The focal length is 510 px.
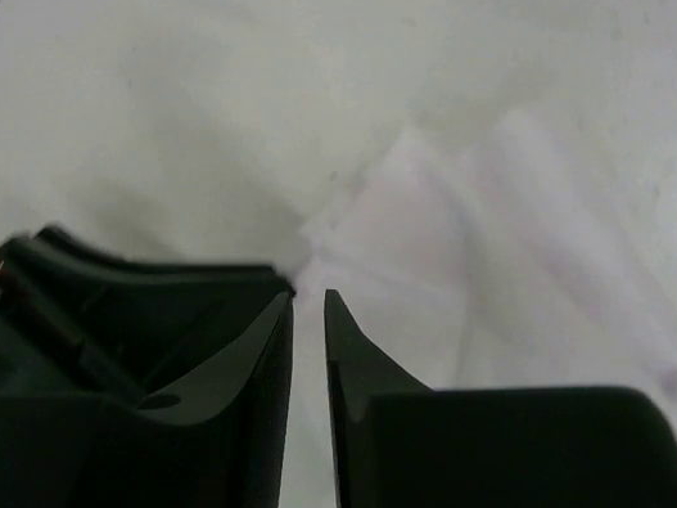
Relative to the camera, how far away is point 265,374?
0.090 meters

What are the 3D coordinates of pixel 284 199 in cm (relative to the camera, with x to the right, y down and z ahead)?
(-3.1, -3.1, 28.8)

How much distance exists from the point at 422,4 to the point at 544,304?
0.156 meters

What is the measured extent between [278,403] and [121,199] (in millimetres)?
296

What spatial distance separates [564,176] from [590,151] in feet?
0.047

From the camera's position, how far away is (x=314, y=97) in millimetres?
279

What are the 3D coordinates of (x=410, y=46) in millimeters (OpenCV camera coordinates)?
(36, -104, 251)

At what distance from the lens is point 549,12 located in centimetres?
22.0

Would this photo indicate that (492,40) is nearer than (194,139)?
Yes

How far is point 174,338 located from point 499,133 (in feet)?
0.560

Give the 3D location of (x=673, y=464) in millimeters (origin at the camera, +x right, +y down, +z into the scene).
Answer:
(20, 13, 31)

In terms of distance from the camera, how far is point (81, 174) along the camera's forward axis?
37.9 centimetres

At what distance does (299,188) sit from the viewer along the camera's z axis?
28.3 cm

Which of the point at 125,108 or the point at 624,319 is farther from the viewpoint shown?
the point at 125,108

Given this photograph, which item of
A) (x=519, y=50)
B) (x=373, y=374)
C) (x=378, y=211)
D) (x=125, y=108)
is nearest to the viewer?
(x=373, y=374)

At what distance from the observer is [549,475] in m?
0.031

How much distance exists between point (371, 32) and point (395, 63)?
23 mm

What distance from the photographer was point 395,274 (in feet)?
0.833

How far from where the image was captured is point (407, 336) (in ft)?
0.822

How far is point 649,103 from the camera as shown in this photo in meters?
0.203

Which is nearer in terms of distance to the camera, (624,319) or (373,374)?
(373,374)

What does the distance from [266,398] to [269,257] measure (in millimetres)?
205

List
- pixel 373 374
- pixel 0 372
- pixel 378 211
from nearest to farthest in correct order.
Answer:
1. pixel 373 374
2. pixel 0 372
3. pixel 378 211
